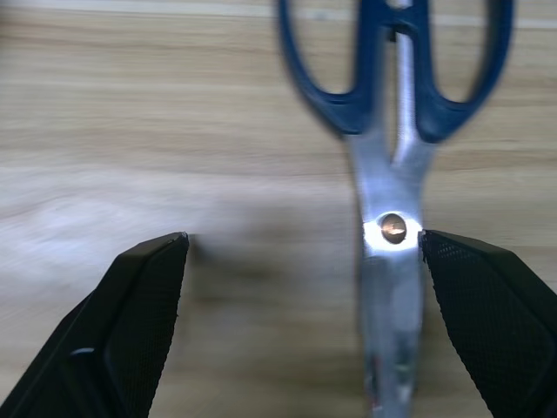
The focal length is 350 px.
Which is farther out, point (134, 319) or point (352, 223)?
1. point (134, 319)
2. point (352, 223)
2
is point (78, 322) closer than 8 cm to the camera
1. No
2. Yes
2
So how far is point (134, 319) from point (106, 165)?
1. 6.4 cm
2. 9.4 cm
1
